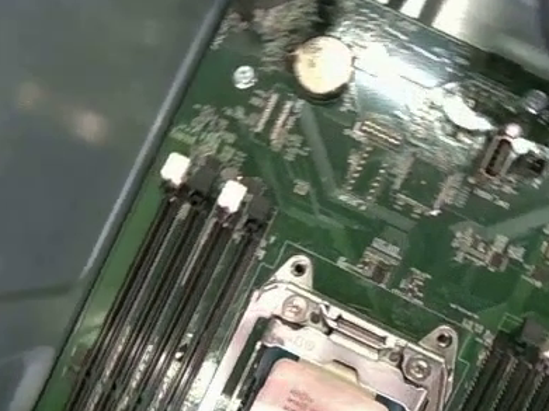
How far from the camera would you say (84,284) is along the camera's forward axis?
0.642 feet

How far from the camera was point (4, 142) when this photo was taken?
12.0 cm

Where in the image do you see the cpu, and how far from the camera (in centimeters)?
[305, 401], 18.5 centimeters

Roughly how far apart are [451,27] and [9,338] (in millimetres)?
187

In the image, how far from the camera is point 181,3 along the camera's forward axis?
0.174 meters

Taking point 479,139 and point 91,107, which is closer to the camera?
point 91,107

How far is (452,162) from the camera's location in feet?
0.643

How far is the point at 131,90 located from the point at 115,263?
0.065 meters

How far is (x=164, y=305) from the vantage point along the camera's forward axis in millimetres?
196

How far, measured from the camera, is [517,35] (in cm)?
21.1

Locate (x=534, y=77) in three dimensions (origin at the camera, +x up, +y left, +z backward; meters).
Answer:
(0.045, -0.091, -0.196)

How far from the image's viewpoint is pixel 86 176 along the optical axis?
0.164 m

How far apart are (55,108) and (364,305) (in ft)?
0.387

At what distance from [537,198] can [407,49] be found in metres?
0.069

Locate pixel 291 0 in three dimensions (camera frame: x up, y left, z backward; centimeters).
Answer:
(7.3, -0.6, -20.4)

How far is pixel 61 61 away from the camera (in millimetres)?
127
